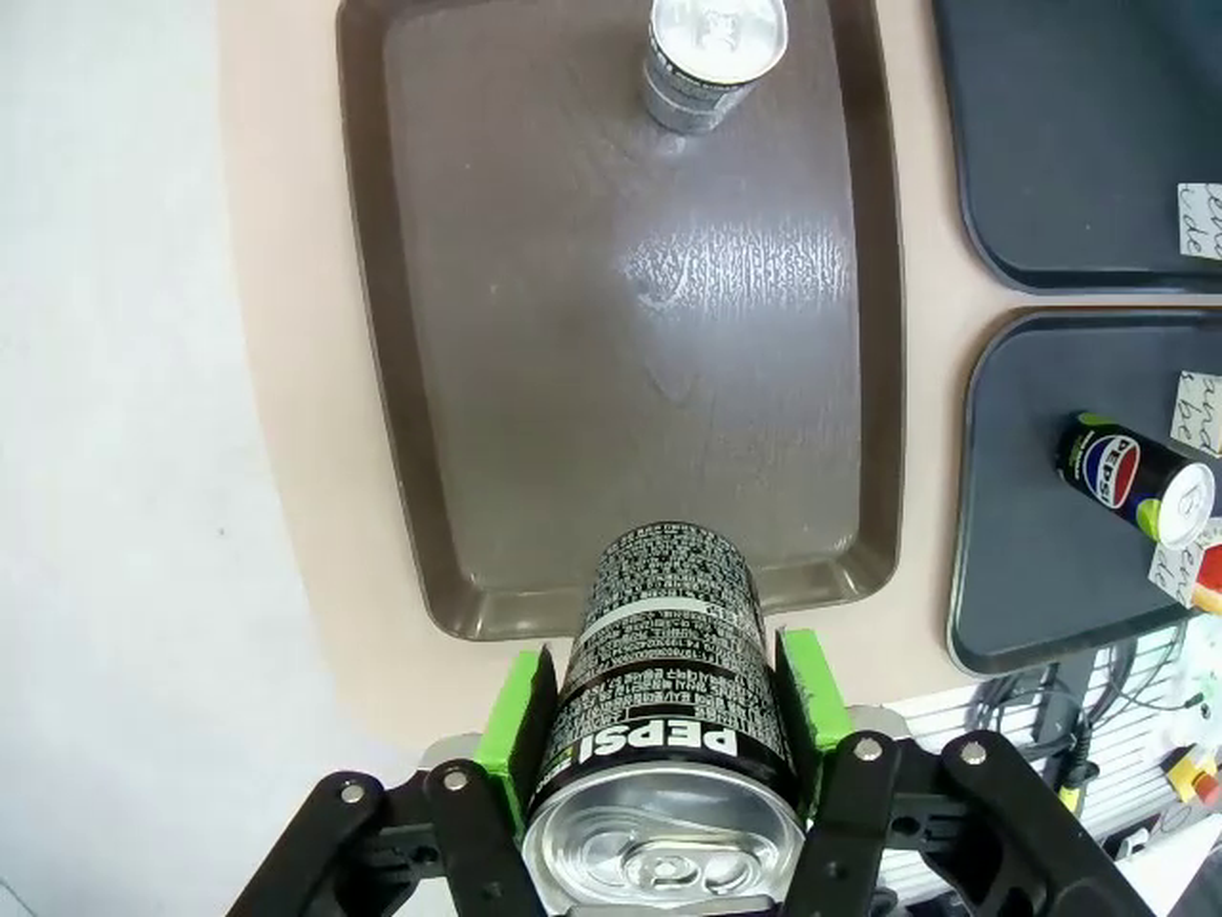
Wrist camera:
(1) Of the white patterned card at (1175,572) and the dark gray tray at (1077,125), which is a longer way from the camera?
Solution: white patterned card
